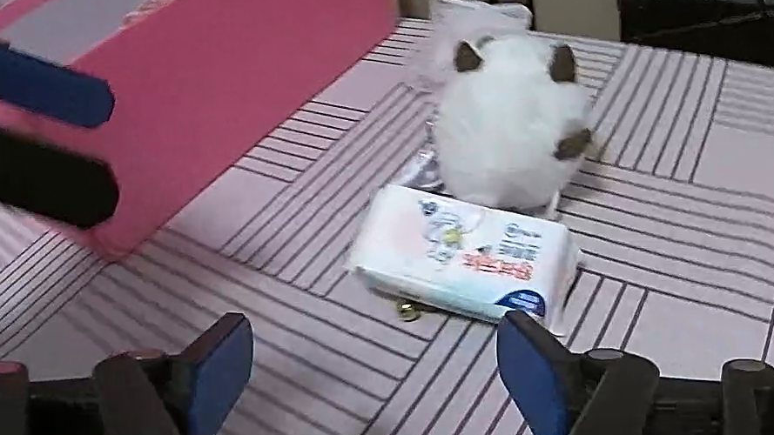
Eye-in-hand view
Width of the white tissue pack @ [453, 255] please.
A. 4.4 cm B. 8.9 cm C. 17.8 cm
A. 4.4 cm

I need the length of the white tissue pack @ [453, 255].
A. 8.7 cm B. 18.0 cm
A. 8.7 cm

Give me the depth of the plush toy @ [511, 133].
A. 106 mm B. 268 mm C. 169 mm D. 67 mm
B. 268 mm

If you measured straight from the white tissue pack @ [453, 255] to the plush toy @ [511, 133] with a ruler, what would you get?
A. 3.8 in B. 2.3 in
B. 2.3 in

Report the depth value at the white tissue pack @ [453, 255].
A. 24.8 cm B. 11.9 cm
A. 24.8 cm

